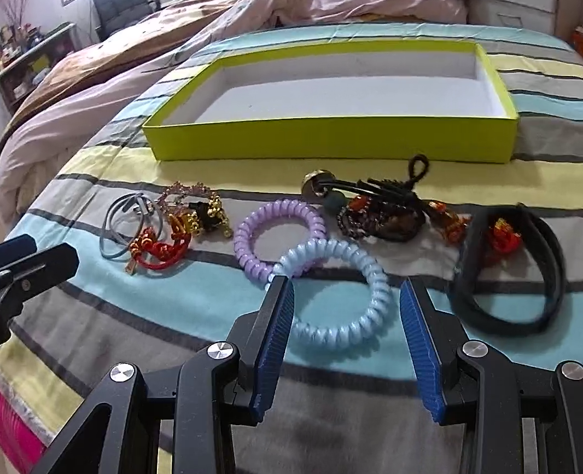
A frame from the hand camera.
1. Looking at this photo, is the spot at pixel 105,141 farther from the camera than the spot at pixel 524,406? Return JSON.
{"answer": true}
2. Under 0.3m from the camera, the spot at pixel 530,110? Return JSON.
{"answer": true}
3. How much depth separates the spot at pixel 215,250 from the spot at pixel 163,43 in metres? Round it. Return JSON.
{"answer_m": 0.63}
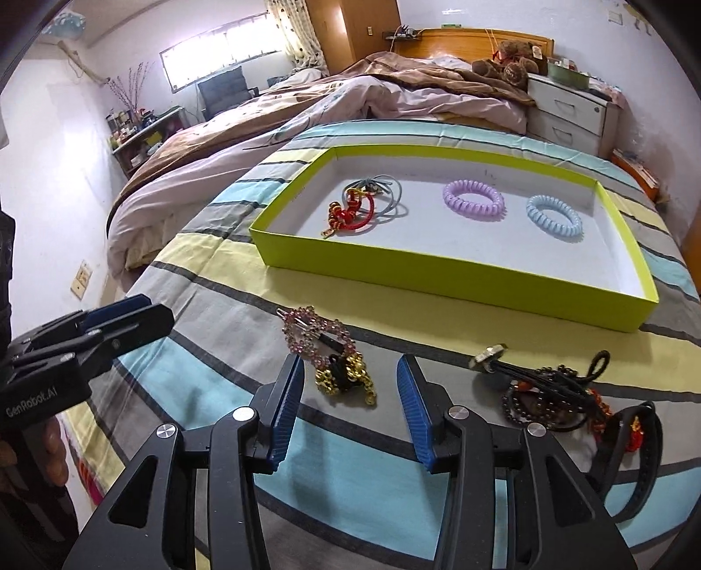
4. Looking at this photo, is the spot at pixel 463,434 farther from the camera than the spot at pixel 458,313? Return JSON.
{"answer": false}
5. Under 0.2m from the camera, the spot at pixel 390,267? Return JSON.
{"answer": true}
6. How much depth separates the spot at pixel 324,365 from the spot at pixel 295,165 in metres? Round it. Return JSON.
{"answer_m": 0.18}
